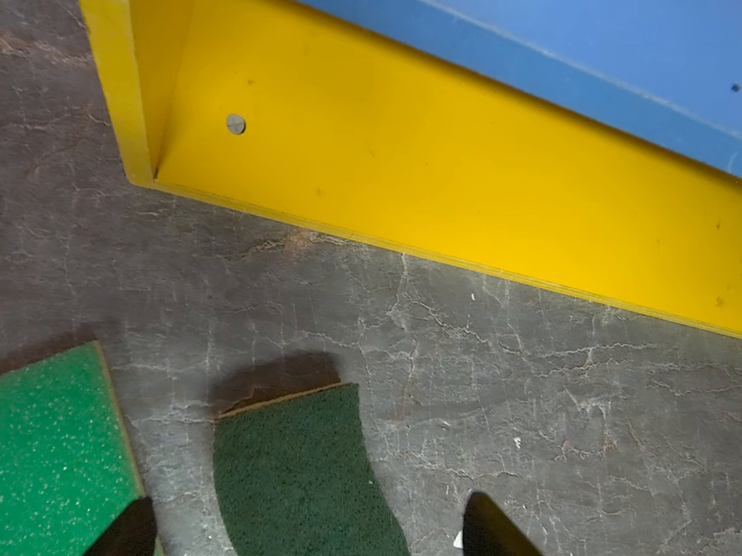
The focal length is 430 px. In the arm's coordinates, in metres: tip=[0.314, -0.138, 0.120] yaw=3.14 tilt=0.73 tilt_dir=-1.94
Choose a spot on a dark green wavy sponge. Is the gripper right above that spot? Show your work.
Dark green wavy sponge: pixel (311, 504)
Going straight down, the gripper lands at: (244, 448)
Offset right in the picture ≈ 0.029 m
Offset up in the picture ≈ -0.022 m
Picture right, in the arm's axes = (cos(yaw), sin(yaw)) = (cos(3.14), sin(3.14)) = (-1.000, 0.002)
Picture up, in the arm's axes = (-sin(yaw), cos(yaw)) = (-0.002, -1.000)
Move = offset right · picture right + offset up · picture up = 0.029 · (-1.000, 0.002) + (-0.022) · (-0.002, -1.000) = (-0.029, 0.022) m
Target = tip + move = (0.314, -0.138) + (-0.029, 0.022) = (0.285, -0.116) m
Distance to move = √((-0.029)² + 0.022²) = 0.036 m
Lined up (within 0.02 m)? 0.036 ≥ 0.02, so no
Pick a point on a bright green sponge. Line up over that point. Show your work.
Bright green sponge: pixel (14, 463)
Going straight down, the gripper lands at: (244, 448)
Offset right in the picture ≈ -0.084 m
Offset up in the picture ≈ -0.001 m
Picture right, in the arm's axes = (cos(yaw), sin(yaw)) = (cos(3.14), sin(3.14)) = (-1.000, 0.002)
Picture up, in the arm's axes = (-sin(yaw), cos(yaw)) = (-0.002, -1.000)
Move = offset right · picture right + offset up · picture up = -0.084 · (-1.000, 0.002) + (-0.001) · (-0.002, -1.000) = (0.084, 0.001) m
Target = tip + move = (0.314, -0.138) + (0.084, 0.001) = (0.398, -0.137) m
Distance to move = √(0.084² + 0.001²) = 0.084 m
Lined up before moving (within 0.02 m)? 0.084 ≥ 0.02, so no
